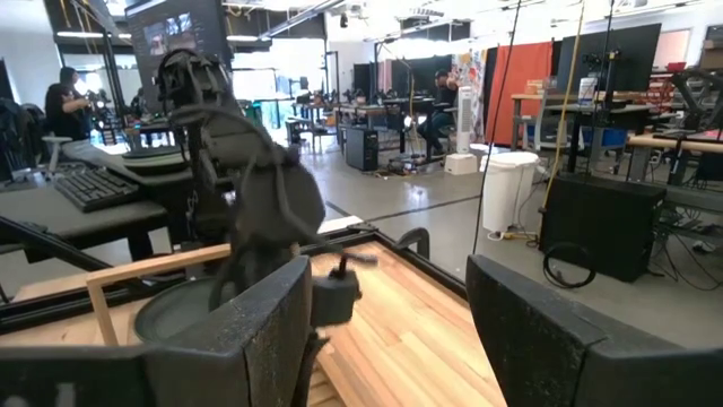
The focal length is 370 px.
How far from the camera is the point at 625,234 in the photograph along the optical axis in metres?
2.190

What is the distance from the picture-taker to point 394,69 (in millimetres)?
5309

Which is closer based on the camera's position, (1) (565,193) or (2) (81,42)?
(1) (565,193)

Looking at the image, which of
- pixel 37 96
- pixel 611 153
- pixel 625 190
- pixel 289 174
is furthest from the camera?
pixel 37 96

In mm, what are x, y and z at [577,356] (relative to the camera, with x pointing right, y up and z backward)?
(37, -25, -61)

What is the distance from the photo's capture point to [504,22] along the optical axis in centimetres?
519.2

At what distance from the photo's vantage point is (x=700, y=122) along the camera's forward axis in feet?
7.665

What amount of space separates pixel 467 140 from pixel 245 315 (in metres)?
5.223

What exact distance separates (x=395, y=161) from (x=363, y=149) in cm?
48.7

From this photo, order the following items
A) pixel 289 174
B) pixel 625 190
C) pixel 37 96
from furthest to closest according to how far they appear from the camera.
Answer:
pixel 37 96 → pixel 625 190 → pixel 289 174

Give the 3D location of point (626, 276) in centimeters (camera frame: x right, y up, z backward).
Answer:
(164.2, -43.7, -223.1)

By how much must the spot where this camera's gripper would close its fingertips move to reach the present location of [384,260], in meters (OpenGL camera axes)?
(0.046, -0.102, -0.691)

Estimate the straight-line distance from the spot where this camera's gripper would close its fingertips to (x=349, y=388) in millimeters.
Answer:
419

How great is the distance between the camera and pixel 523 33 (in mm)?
4840

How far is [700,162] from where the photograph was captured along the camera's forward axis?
8.015 ft

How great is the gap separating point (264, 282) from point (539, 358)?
60 millimetres

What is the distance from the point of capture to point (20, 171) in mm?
4025

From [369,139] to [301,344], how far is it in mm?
5125

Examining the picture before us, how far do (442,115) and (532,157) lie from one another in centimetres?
217.0

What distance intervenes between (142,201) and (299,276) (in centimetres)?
110.4

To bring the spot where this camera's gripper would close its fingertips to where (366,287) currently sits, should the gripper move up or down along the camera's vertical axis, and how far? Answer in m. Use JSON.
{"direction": "down", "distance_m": 0.138}

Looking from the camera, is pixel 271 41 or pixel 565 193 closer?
pixel 565 193

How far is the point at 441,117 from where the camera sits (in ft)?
16.467

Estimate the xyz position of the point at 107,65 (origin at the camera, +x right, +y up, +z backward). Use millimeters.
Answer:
(-3169, 1769, -4599)

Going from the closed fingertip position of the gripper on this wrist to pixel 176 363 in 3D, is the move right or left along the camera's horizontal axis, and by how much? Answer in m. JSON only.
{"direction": "left", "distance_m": 0.030}

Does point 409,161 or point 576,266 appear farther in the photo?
point 409,161

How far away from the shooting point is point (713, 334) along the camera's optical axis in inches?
69.65
